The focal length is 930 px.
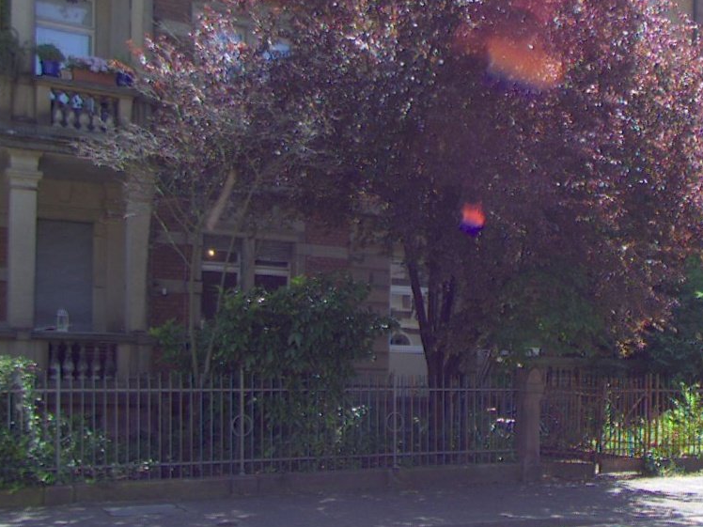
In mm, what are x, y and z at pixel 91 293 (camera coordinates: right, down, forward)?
(-4430, 527, 16306)

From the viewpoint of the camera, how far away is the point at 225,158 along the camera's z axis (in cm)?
1170

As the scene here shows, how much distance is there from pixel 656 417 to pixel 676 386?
3.80m

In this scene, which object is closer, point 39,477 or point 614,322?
point 39,477

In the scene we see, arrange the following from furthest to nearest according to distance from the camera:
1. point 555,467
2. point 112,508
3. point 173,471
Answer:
point 555,467 > point 173,471 > point 112,508

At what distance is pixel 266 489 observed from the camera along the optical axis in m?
11.1

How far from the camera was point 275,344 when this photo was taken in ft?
37.4

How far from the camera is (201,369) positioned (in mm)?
11117

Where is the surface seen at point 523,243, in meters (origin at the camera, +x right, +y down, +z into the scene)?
(2.11, -0.23, 11.31)

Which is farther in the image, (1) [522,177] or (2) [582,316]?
(2) [582,316]

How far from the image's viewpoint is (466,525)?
9428 mm

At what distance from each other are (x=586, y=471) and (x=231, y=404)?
17.8 feet

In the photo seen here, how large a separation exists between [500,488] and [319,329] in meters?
3.25

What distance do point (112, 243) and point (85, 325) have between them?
141 centimetres

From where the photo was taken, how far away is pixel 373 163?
1078 centimetres

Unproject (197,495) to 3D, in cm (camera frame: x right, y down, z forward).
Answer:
(-178, 260, 1072)

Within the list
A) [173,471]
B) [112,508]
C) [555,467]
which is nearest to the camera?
[112,508]

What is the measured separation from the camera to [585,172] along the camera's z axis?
12.1m

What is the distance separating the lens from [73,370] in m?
14.1

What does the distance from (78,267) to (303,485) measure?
22.9 ft

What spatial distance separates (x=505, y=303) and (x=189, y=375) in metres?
4.60

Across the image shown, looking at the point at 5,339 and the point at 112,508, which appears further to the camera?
the point at 5,339

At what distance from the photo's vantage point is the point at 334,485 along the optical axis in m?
11.5
